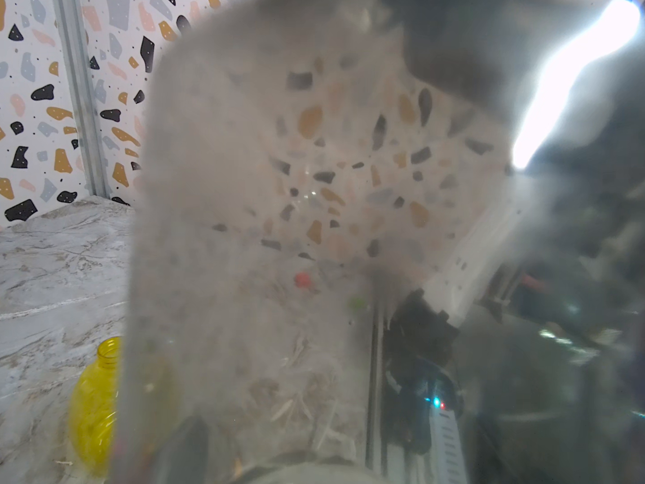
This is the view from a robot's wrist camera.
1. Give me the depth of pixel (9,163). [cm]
62.6 centimeters or so.
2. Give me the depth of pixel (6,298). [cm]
47.0 centimeters or so.
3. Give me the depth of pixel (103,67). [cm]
68.8 centimeters or so.
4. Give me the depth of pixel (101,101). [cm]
72.1 centimeters or so.
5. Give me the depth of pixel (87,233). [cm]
64.9 centimeters or so.
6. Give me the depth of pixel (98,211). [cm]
72.4 centimeters or so.
